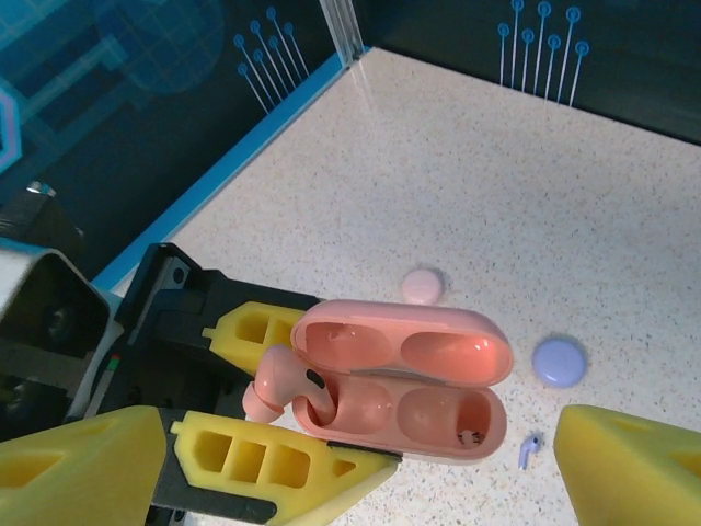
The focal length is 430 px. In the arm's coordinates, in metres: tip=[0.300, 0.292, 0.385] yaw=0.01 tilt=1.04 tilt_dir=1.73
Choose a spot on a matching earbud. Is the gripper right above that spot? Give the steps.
Matching earbud: at (279, 384)
Where the gripper would land: (385, 449)
Gap right in the image ≈ -0.026 m
Gap up in the image ≈ 0.015 m
Image right, in the arm's axes = (cos(yaw), sin(yaw)) = (cos(0.01), sin(0.01)) = (1.000, 0.010)
Image up, in the arm's axes = (-sin(yaw), cos(yaw)) = (-0.010, 1.000)
Move = gap right × image right + gap up × image up = -0.026 × (1.000, 0.010) + 0.015 × (-0.010, 1.000) = (-0.026, 0.015) m
Goal = tip + move = (0.300, 0.292) + (-0.026, 0.015) = (0.274, 0.307) m
Distance to move = √((-0.026)² + 0.015²) = 0.030 m
Lined up (within 0.02 m)? 0.030 ≥ 0.02, so no
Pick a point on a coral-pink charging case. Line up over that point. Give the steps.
Coral-pink charging case: at (438, 422)
Where the gripper would land: (385, 449)
Gap right in the image ≈ 0.015 m
Gap up in the image ≈ 0.007 m
Image right, in the arm's axes = (cos(yaw), sin(yaw)) = (cos(0.01), sin(0.01)) = (1.000, 0.010)
Image up, in the arm's axes = (-sin(yaw), cos(yaw)) = (-0.010, 1.000)
Move = gap right × image right + gap up × image up = 0.015 × (1.000, 0.010) + 0.007 × (-0.010, 1.000) = (0.015, 0.007) m
Goal = tip + move = (0.300, 0.292) + (0.015, 0.007) = (0.315, 0.299) m
Distance to move = √(0.015² + 0.007²) = 0.017 m
Already lined up (within 0.02 m)? 0.017 < 0.02, so yes
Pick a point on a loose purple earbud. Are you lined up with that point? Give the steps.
Loose purple earbud: at (530, 447)
Where the gripper would land: (385, 449)
Gap right in the image ≈ 0.073 m
Gap up in the image ≈ 0.048 m
Image right, in the arm's axes = (cos(yaw), sin(yaw)) = (cos(0.01), sin(0.01)) = (1.000, 0.010)
Image up, in the arm's axes = (-sin(yaw), cos(yaw)) = (-0.010, 1.000)
Move = gap right × image right + gap up × image up = 0.073 × (1.000, 0.010) + 0.048 × (-0.010, 1.000) = (0.073, 0.049) m
Goal = tip + move = (0.300, 0.292) + (0.073, 0.049) = (0.373, 0.341) m
Distance to move = √(0.073² + 0.049²) = 0.088 m
Lined up (within 0.02 m)? 0.088 ≥ 0.02, so no
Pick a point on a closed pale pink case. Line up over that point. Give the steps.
Closed pale pink case: at (422, 286)
Where the gripper would land: (385, 449)
Gap right in the image ≈ -0.012 m (as if seen from straight overhead; perspective puts the point's pixel right of the landing spot)
Gap up in the image ≈ 0.227 m
Image right, in the arm's axes = (cos(yaw), sin(yaw)) = (cos(0.01), sin(0.01)) = (1.000, 0.010)
Image up, in the arm's axes = (-sin(yaw), cos(yaw)) = (-0.010, 1.000)
Move = gap right × image right + gap up × image up = -0.012 × (1.000, 0.010) + 0.227 × (-0.010, 1.000) = (-0.014, 0.227) m
Goal = tip + move = (0.300, 0.292) + (-0.014, 0.227) = (0.286, 0.519) m
Distance to move = √((-0.014)² + 0.227²) = 0.227 m
Already lined up (within 0.02 m)? 0.227 ≥ 0.02, so no
